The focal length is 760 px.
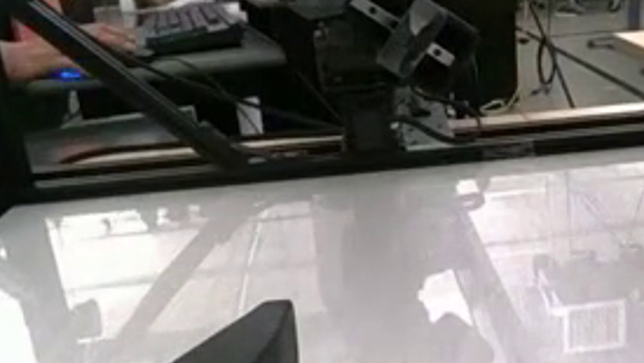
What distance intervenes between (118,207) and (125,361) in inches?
12.62

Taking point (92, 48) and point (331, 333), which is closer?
point (331, 333)

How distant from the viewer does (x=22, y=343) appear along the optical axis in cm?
52.6

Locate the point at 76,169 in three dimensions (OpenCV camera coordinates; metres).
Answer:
(-0.269, -0.012, 0.871)

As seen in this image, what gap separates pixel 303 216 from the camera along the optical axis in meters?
0.69

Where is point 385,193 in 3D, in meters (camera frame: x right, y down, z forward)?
(0.062, 0.012, 0.730)

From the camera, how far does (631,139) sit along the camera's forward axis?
796 millimetres

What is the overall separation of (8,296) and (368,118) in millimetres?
376

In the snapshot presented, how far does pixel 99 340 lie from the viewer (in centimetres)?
51.6

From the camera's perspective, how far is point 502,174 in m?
0.74

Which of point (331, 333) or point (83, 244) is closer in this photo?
point (331, 333)

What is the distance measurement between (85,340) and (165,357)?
68 millimetres

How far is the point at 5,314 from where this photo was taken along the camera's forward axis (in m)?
0.57

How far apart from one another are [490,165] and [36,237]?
443 mm

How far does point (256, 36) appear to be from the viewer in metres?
1.28

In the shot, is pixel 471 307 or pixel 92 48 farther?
pixel 92 48

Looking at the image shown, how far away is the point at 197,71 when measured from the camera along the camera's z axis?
1219 mm

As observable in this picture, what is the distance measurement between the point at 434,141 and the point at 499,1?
15.94 inches

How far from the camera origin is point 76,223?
29.26 inches

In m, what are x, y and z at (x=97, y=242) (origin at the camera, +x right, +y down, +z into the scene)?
(-0.195, 0.054, 0.688)

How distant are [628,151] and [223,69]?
2.184 ft
